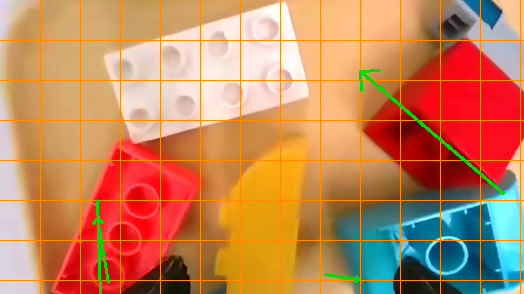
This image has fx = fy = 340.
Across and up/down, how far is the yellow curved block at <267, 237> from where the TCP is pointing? 0.7 cm left, 0.5 cm up
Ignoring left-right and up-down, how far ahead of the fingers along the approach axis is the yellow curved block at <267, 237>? 1.0 cm
